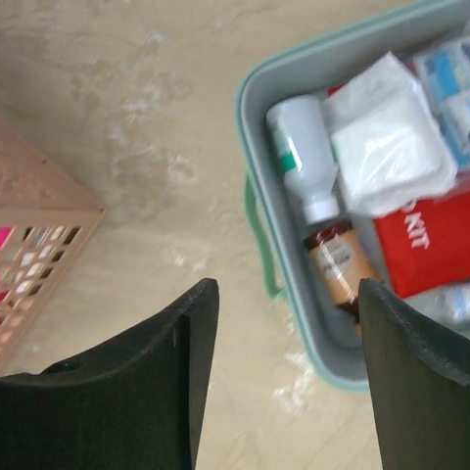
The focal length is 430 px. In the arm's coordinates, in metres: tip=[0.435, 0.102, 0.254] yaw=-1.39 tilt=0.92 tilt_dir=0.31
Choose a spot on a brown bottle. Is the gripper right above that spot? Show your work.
Brown bottle: pixel (340, 259)
Where the gripper would land: (331, 263)
Offset right in the picture: about 0.008 m
Offset up in the picture: about 0.004 m
Picture right, in the arm's axes = (cos(yaw), sin(yaw)) = (cos(-1.39), sin(-1.39)) = (0.180, -0.984)
Picture up, in the arm's axes = (-sin(yaw), cos(yaw)) = (0.984, 0.180)
Move = offset right * picture right + offset up * picture up = 0.008 * (0.180, -0.984) + 0.004 * (0.984, 0.180) = (0.005, -0.007) m
New position = tip + move = (0.435, 0.102) + (0.005, -0.007) = (0.440, 0.095) m
Distance to move = sqrt(0.005^2 + (-0.007)^2) = 0.009 m
Lined up (within 0.02 m)? 0.009 < 0.02, so yes
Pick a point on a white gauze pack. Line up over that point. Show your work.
White gauze pack: pixel (390, 138)
Where the gripper would land: (331, 263)
Offset right in the picture: about 0.046 m
Offset up in the picture: about 0.096 m
Picture right, in the arm's axes = (cos(yaw), sin(yaw)) = (cos(-1.39), sin(-1.39)) = (0.180, -0.984)
Picture up, in the arm's axes = (-sin(yaw), cos(yaw)) = (0.984, 0.180)
Move = offset right * picture right + offset up * picture up = 0.046 * (0.180, -0.984) + 0.096 * (0.984, 0.180) = (0.103, -0.028) m
New position = tip + move = (0.435, 0.102) + (0.103, -0.028) = (0.538, 0.074) m
Distance to move = sqrt(0.103^2 + (-0.028)^2) = 0.107 m
Lined up already (within 0.02 m)? 0.107 >= 0.02, so no
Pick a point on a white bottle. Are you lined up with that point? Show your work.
White bottle: pixel (302, 148)
Where the gripper would land: (331, 263)
Offset right in the picture: about -0.022 m
Offset up in the picture: about 0.091 m
Picture right, in the arm's axes = (cos(yaw), sin(yaw)) = (cos(-1.39), sin(-1.39)) = (0.180, -0.984)
Picture up, in the arm's axes = (-sin(yaw), cos(yaw)) = (0.984, 0.180)
Move = offset right * picture right + offset up * picture up = -0.022 * (0.180, -0.984) + 0.091 * (0.984, 0.180) = (0.086, 0.038) m
New position = tip + move = (0.435, 0.102) + (0.086, 0.038) = (0.521, 0.140) m
Distance to move = sqrt(0.086^2 + 0.038^2) = 0.094 m
Lined up (within 0.02 m)? 0.094 >= 0.02, so no
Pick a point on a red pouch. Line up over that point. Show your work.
Red pouch: pixel (468, 235)
Where the gripper would land: (331, 263)
Offset right in the picture: about 0.109 m
Offset up in the picture: about 0.023 m
Picture right, in the arm's axes = (cos(yaw), sin(yaw)) = (cos(-1.39), sin(-1.39)) = (0.180, -0.984)
Picture up, in the arm's axes = (-sin(yaw), cos(yaw)) = (0.984, 0.180)
Move = offset right * picture right + offset up * picture up = 0.109 * (0.180, -0.984) + 0.023 * (0.984, 0.180) = (0.042, -0.103) m
New position = tip + move = (0.435, 0.102) + (0.042, -0.103) = (0.477, -0.001) m
Distance to move = sqrt(0.042^2 + (-0.103)^2) = 0.111 m
Lined up already (within 0.02 m)? 0.111 >= 0.02, so no
